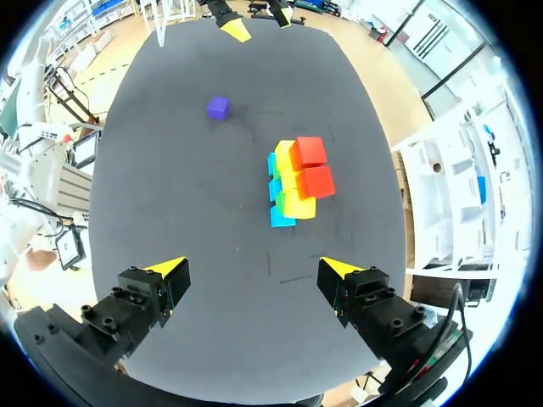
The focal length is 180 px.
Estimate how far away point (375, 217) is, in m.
0.315
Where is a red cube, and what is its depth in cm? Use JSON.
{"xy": [316, 182], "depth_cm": 17.5}
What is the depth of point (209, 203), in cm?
27.0
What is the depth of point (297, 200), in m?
0.200
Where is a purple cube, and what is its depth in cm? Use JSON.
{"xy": [219, 105], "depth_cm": 27.2}
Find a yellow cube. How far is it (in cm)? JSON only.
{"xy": [299, 208], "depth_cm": 20.0}
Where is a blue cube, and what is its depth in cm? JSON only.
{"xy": [277, 220], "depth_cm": 25.1}
